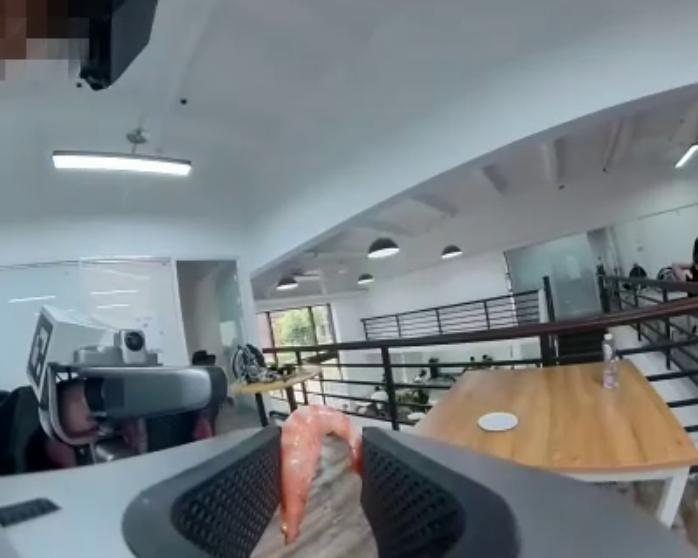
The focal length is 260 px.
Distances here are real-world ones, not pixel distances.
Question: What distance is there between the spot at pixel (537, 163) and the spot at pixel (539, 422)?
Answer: About 5.36 m.

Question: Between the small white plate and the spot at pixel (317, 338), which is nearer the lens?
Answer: The small white plate.

